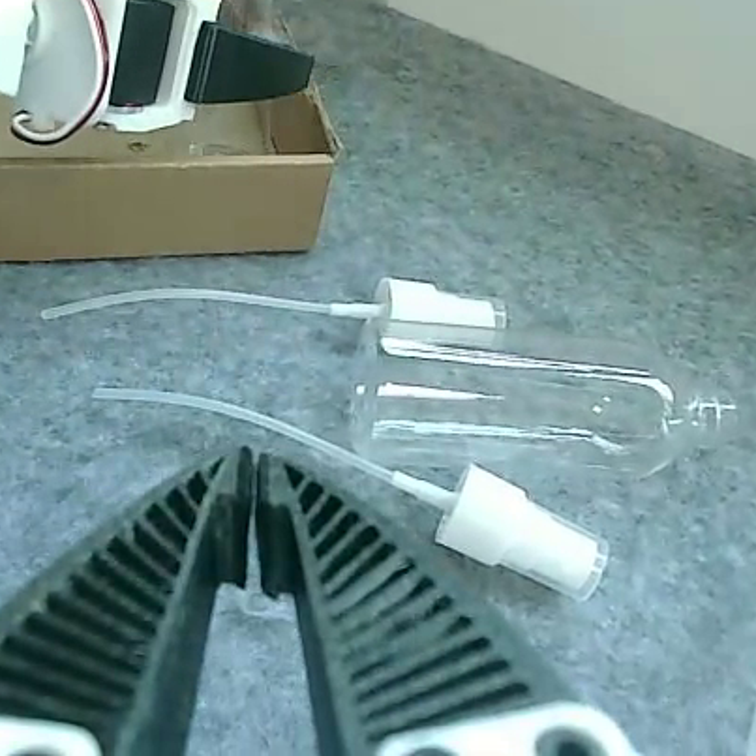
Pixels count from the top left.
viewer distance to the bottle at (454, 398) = 26.9 cm
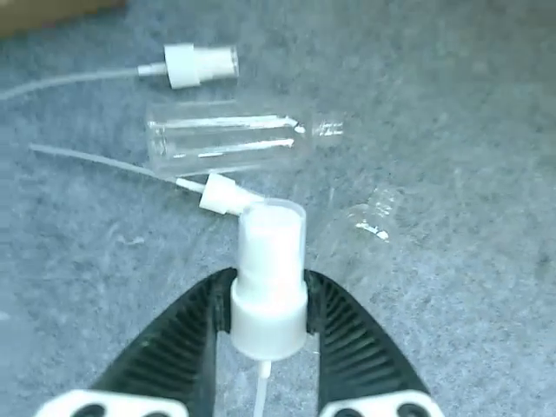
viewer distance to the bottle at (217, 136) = 25.2 cm
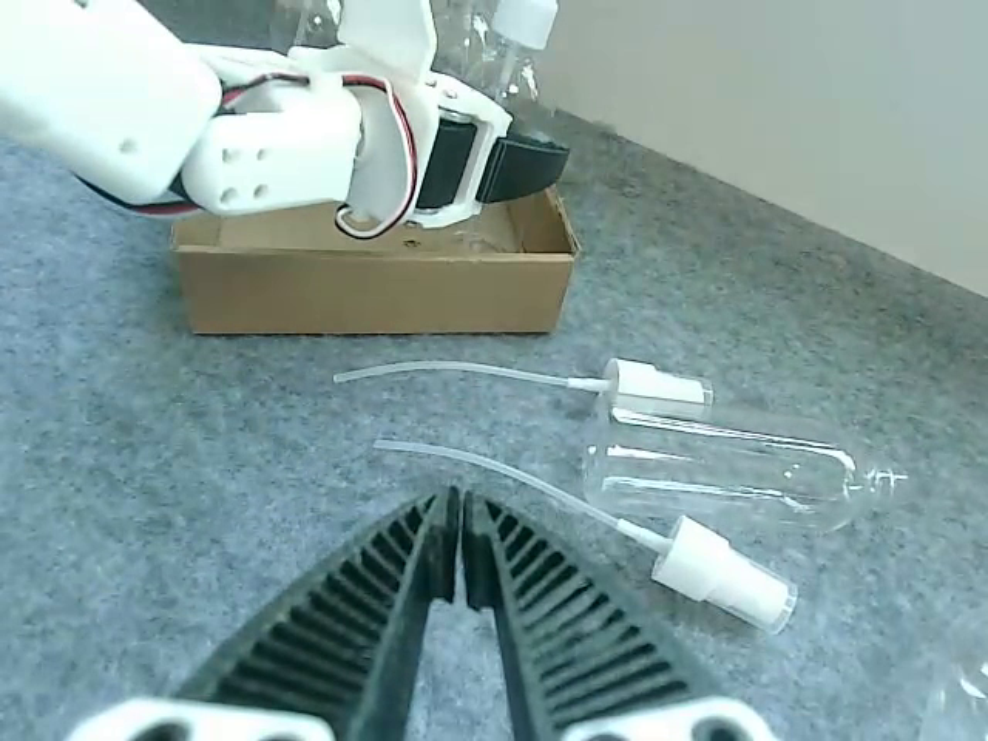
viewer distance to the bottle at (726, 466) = 27.0 cm
